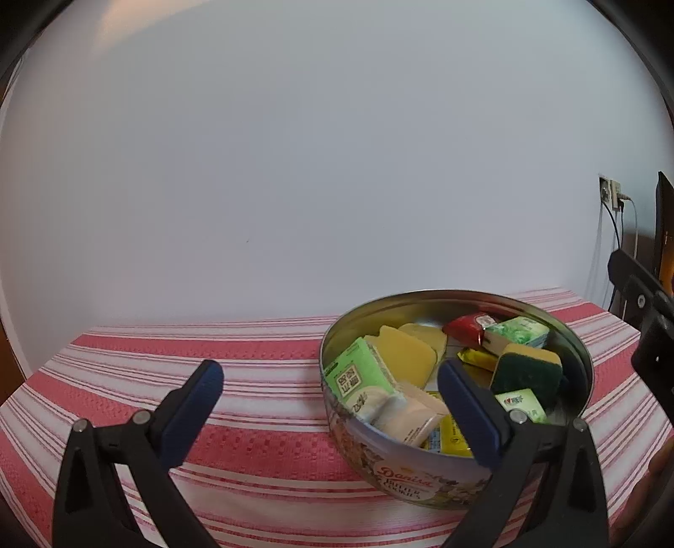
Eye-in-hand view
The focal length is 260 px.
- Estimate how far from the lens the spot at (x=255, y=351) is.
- Approx. 35.5 cm.
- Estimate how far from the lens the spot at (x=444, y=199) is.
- Approx. 40.3 cm.
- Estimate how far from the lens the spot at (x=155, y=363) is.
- Approx. 32.0 cm.
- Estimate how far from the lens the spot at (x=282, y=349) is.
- Approx. 35.8 cm.
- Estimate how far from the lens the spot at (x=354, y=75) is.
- Approx. 31.9 cm.
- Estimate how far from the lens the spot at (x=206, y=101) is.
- Approx. 32.4 cm.
